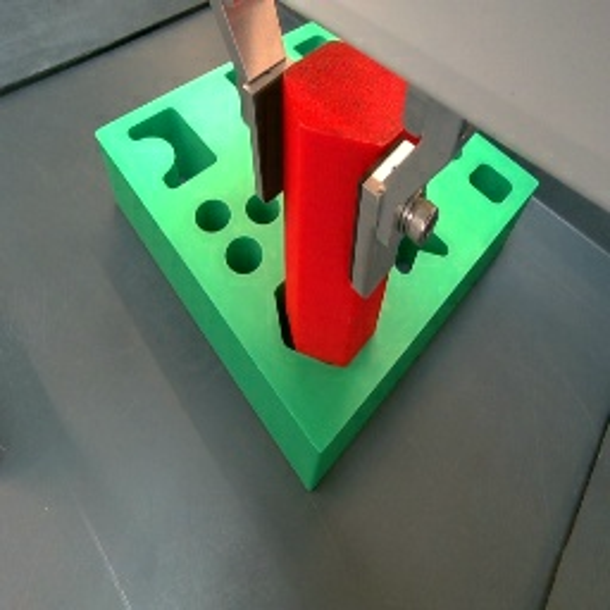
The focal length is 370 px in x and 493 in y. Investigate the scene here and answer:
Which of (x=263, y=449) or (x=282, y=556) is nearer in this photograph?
(x=282, y=556)

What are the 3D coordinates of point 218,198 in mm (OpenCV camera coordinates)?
(-51, -51, 238)

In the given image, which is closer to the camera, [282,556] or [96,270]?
[282,556]

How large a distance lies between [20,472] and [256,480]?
0.13 m

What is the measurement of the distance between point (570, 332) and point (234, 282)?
0.25 meters

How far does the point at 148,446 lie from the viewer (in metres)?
0.21

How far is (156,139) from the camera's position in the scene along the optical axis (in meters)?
0.26

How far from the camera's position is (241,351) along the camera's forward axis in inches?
7.85

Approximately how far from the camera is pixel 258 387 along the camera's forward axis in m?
0.20

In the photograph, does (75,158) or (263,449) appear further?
(75,158)

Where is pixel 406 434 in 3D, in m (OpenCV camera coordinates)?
(0.066, 0.060, 0.228)

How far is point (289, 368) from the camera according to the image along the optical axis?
189 mm

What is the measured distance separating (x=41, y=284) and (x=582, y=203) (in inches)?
16.79

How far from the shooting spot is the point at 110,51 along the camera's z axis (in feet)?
1.29

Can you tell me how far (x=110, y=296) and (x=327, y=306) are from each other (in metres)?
0.17

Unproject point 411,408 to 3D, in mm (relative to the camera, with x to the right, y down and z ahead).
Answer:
(72, 50, 236)

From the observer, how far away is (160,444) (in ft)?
0.70

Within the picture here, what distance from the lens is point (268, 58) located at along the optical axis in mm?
135

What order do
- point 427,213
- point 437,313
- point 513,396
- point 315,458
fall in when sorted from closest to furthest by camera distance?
point 427,213 → point 315,458 → point 437,313 → point 513,396

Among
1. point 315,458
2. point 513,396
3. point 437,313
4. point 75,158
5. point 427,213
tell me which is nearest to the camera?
point 427,213

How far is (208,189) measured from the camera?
0.24 meters

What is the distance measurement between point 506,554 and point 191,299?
213mm

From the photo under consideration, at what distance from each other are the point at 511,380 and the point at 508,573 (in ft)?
0.31
